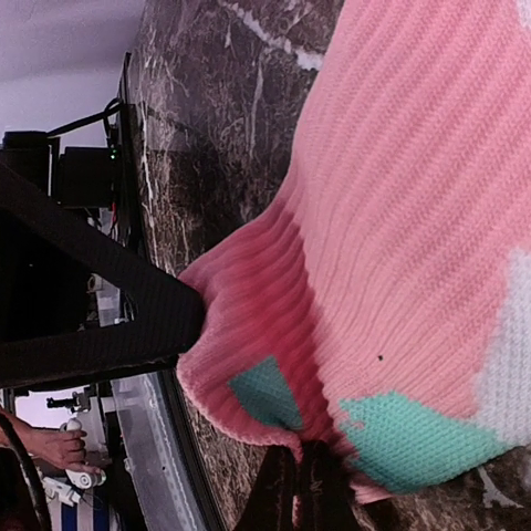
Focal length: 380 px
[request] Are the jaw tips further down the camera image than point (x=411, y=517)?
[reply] No.
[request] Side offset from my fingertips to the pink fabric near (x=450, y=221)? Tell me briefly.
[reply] Just about 0.023 m right.
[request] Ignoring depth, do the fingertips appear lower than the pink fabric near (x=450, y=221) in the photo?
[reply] Yes.
